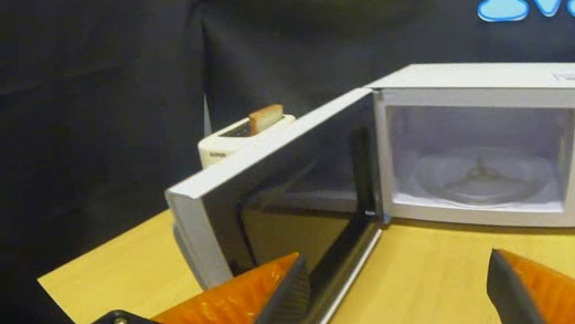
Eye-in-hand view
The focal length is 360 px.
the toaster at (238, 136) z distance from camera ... 25.1 inches
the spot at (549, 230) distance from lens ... 16.2 inches
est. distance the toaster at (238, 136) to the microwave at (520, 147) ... 20.6 inches
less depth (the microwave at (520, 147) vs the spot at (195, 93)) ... The microwave at (520, 147)
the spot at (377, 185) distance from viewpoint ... 19.4 inches
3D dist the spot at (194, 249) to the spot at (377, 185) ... 12.9 inches
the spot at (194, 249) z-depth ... 8.8 inches
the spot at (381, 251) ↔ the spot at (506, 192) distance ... 8.3 inches
